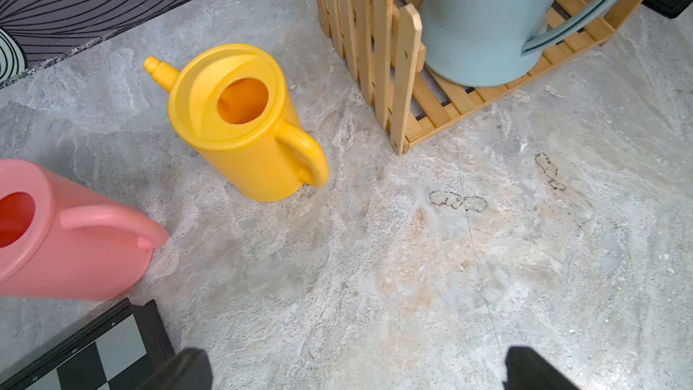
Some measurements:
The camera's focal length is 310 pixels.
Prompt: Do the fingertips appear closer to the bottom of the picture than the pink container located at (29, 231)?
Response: Yes

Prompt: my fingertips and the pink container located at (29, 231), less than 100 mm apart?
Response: No

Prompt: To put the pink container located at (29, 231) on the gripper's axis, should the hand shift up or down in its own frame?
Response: Down

